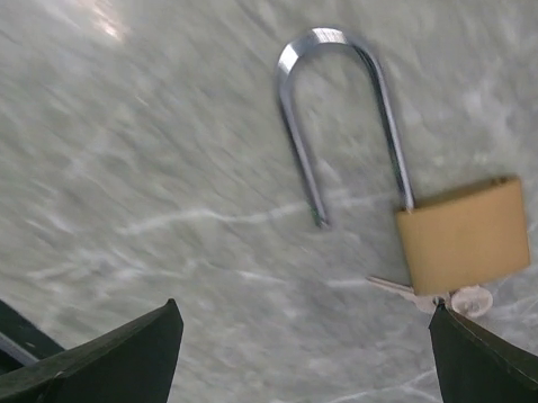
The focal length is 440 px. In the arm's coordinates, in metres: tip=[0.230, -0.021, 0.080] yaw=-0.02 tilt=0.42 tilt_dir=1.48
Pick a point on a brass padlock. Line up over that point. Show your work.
Brass padlock: at (462, 232)
Where the gripper would land: (304, 235)
Offset right in the image ≈ 0.072 m
Offset up in the image ≈ 0.005 m
Image right, in the arm's axes = (cos(yaw), sin(yaw)) = (cos(-0.02), sin(-0.02)) = (1.000, -0.020)
Image up, in the arm's axes = (-sin(yaw), cos(yaw)) = (0.020, 1.000)
Move = offset right · image right + offset up · image up = 0.072 · (1.000, -0.020) + 0.005 · (0.020, 1.000) = (0.072, 0.004) m
Target = tip + move = (0.230, -0.021) + (0.072, 0.004) = (0.302, -0.017) m
Length of the move = √(0.072² + 0.004²) = 0.072 m
Lined up before moving (within 0.02 m)? 0.072 ≥ 0.02, so no
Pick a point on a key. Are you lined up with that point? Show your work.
Key: at (475, 299)
Where the gripper would land: (304, 235)
Offset right in the image ≈ 0.086 m
Offset up in the image ≈ -0.032 m
Image right, in the arm's axes = (cos(yaw), sin(yaw)) = (cos(-0.02), sin(-0.02)) = (1.000, -0.020)
Image up, in the arm's axes = (-sin(yaw), cos(yaw)) = (0.020, 1.000)
Move = offset right · image right + offset up · image up = 0.086 · (1.000, -0.020) + (-0.032) · (0.020, 1.000) = (0.085, -0.034) m
Target = tip + move = (0.230, -0.021) + (0.085, -0.034) = (0.315, -0.055) m
Length of the move = √(0.085² + (-0.034)²) = 0.092 m
Lined up (within 0.02 m)? 0.092 ≥ 0.02, so no
